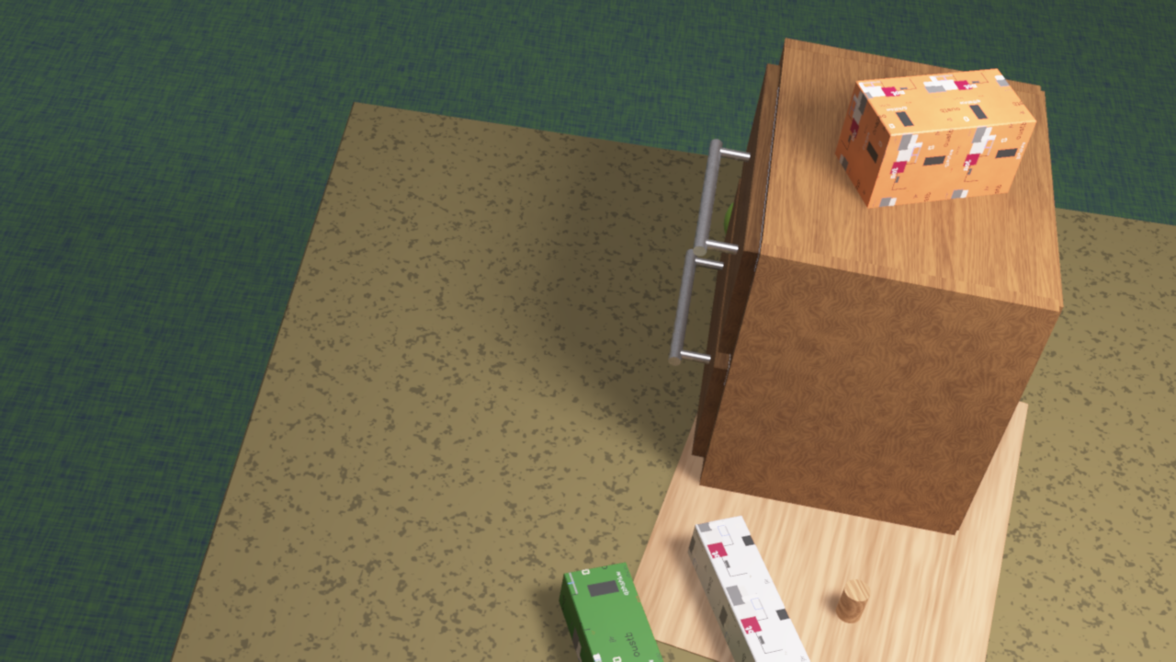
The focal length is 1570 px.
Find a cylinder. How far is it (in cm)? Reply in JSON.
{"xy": [853, 601], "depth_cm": 125.7}
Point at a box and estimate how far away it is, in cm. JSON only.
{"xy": [933, 137], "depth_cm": 118.0}
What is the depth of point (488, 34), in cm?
312.3
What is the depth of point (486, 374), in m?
1.425
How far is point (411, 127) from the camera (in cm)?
165.9
